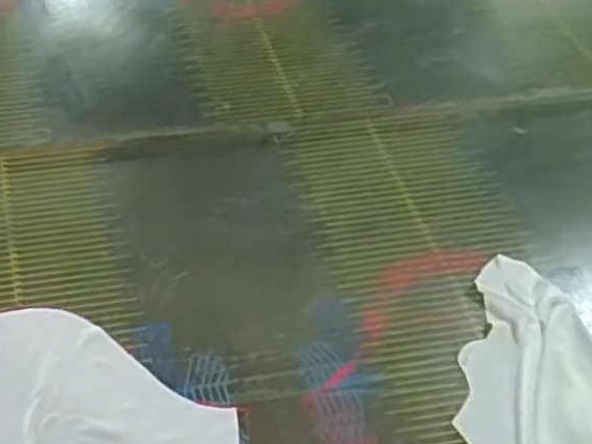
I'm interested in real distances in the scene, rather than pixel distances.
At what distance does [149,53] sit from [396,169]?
39.4cm

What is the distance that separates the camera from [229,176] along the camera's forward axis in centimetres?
94.9

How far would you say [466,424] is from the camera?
0.822 m

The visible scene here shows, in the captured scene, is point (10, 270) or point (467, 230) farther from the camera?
point (467, 230)

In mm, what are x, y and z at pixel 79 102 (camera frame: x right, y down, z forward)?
(-304, -170, 996)

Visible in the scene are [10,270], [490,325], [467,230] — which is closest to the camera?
[10,270]

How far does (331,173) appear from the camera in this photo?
0.985 metres

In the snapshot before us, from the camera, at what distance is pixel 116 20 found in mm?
1112

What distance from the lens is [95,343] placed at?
770 millimetres

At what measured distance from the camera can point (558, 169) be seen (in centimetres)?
113.1

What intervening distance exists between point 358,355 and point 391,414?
0.238 feet

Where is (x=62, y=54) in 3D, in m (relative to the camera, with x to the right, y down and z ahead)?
(-0.347, -0.253, 1.052)

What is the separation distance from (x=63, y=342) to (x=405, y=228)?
1.461ft

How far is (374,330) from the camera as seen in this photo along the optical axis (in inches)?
33.73

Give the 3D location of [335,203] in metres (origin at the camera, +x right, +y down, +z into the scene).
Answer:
(0.045, -0.023, 0.968)

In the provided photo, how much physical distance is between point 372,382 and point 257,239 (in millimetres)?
222

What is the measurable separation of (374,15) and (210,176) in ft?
1.549

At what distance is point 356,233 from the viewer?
3.129 ft

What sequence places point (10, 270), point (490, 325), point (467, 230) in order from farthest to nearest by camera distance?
point (467, 230) > point (490, 325) > point (10, 270)

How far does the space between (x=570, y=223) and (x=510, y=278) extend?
219 millimetres

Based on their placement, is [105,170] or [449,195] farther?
[449,195]

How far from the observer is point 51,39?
3.489 feet

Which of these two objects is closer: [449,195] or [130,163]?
[130,163]
